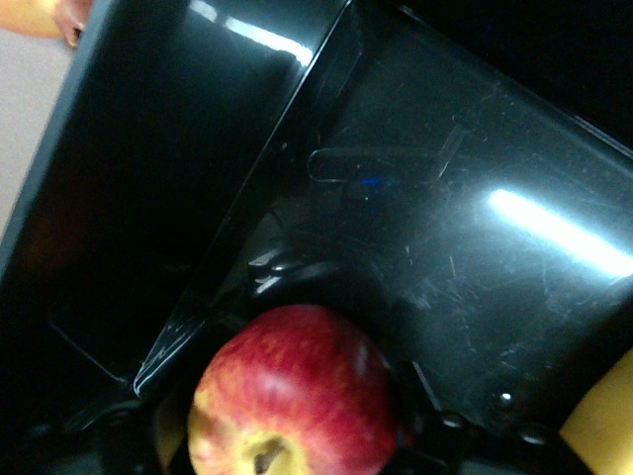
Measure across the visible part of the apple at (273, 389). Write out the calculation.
Physical size ≈ 6.3 cm
Edge pixels: (196, 389), (392, 389)
Apparent size = 392 − 196 = 196 px
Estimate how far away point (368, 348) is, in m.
0.13
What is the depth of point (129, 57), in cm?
7.3
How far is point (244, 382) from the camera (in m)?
0.11
